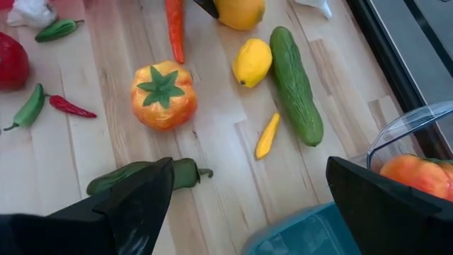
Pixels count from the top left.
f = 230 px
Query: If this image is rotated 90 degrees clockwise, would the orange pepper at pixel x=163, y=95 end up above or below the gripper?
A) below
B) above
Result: B) above
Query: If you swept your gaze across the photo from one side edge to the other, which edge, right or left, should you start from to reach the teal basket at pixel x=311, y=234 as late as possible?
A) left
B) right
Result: A) left
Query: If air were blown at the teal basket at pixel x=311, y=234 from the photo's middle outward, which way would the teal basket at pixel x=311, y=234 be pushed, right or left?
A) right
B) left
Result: A) right
